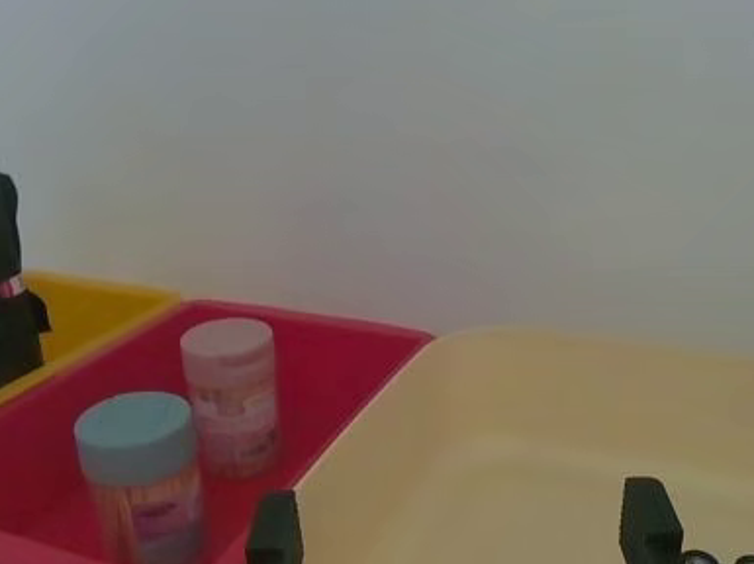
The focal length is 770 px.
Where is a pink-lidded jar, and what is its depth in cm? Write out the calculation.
Location: (228, 353)
Endpoints: (224, 319), (242, 476)
Apparent size = sqrt((242 - 224)**2 + (476 - 319)**2) = 158 px
Real size ~ 8.8 cm
Depth = focal length * real size / apparent size = 770 * 8.8 / 158 = 42.9 cm
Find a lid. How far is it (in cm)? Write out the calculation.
Location: (138, 437)
Endpoints: (75, 438), (194, 438)
Apparent size = 194 - 75 = 119 px
Real size ~ 4.8 cm
Depth = focal length * real size / apparent size = 770 * 4.8 / 119 = 31.1 cm
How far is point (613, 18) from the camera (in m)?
0.42
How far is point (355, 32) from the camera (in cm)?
47.2
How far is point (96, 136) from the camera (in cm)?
56.7
